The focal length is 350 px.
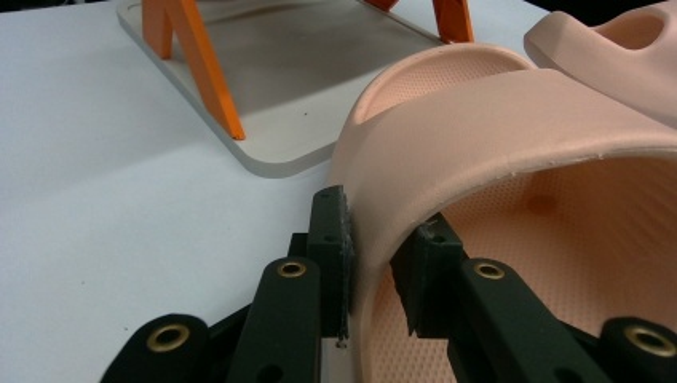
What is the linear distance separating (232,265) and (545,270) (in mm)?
147

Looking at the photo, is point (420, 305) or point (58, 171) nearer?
point (420, 305)

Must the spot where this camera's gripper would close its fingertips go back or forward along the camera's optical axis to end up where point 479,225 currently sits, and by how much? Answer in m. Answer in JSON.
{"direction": "forward", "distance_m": 0.060}

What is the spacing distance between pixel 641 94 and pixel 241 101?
0.757ft

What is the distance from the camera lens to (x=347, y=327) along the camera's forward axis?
8.2 cm

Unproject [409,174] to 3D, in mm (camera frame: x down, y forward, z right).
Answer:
(-4, 85, 17)

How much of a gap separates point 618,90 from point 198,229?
0.235 meters

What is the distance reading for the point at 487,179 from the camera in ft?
0.251

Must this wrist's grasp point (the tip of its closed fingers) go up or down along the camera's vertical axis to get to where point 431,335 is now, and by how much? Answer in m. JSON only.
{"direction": "down", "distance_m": 0.026}

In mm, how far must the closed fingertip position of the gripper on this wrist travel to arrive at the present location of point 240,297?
74

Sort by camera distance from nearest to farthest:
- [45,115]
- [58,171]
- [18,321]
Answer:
[18,321] < [58,171] < [45,115]

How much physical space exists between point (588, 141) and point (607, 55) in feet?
0.547

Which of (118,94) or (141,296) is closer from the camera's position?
(141,296)

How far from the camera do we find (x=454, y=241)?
0.074 metres

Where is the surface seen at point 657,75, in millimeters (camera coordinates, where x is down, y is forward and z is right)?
(-61, 180, 167)

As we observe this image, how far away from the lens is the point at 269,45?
0.959 ft

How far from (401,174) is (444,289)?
29 millimetres

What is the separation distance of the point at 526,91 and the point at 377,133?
43 millimetres

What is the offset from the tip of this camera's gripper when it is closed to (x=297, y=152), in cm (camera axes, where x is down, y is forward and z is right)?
(-3.0, 8.9, -3.3)

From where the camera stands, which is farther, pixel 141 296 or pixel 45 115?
pixel 45 115

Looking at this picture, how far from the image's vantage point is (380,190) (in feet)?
0.297

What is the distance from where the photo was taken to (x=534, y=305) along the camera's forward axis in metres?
0.060

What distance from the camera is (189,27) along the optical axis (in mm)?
182

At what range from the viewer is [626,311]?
0.429ft

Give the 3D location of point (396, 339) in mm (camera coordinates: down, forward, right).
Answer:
(55, 128, 22)

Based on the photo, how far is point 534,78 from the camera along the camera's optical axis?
9.7 cm

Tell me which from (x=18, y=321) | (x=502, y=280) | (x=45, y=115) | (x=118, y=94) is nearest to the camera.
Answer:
(x=502, y=280)
